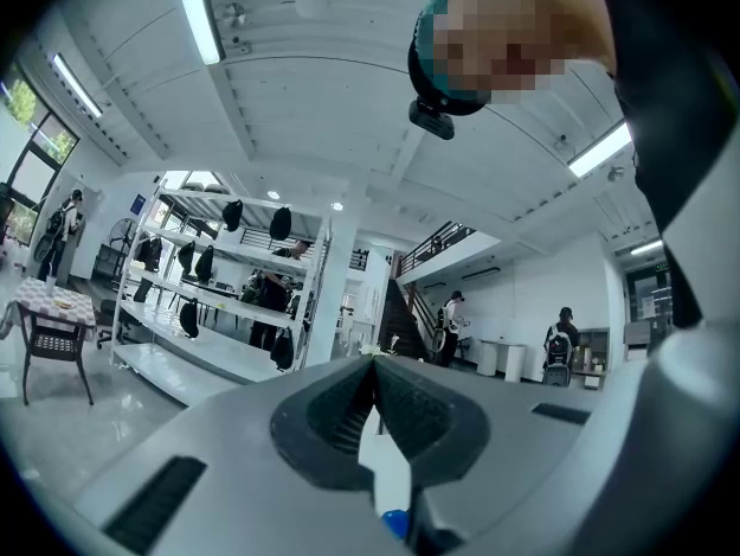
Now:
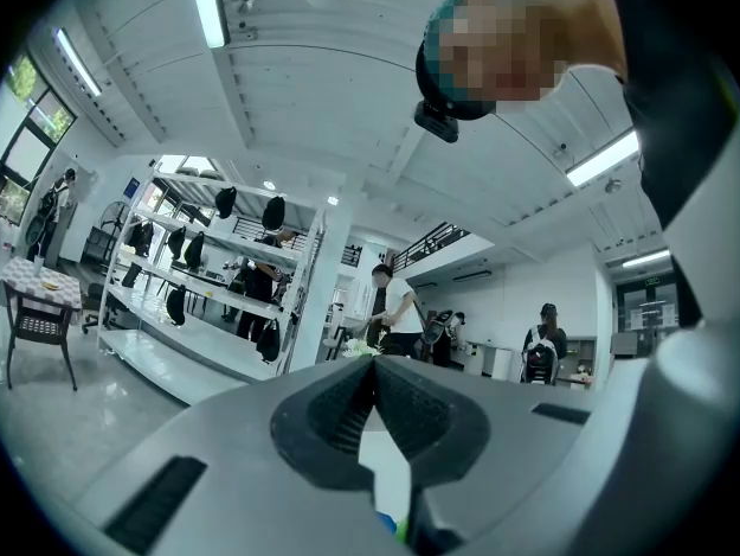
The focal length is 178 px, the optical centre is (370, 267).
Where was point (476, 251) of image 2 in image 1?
[483, 249]
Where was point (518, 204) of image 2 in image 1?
[521, 199]
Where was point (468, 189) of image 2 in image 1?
[471, 186]
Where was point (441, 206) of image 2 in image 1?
[445, 206]
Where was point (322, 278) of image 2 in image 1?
[331, 283]
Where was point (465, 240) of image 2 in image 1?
[472, 237]
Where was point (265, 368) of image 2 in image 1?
[280, 375]
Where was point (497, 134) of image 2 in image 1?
[495, 129]
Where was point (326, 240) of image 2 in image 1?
[333, 246]
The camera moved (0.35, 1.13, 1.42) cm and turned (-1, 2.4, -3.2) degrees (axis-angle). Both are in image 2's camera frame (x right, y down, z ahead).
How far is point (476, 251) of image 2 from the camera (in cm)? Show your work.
Same point in image 1: (483, 249)
Lens distortion: too large to triangulate
Depth ≈ 292.0 cm
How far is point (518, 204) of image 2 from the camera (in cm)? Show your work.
Same point in image 1: (521, 199)
Lens distortion: too large to triangulate
Depth ≈ 192.4 cm
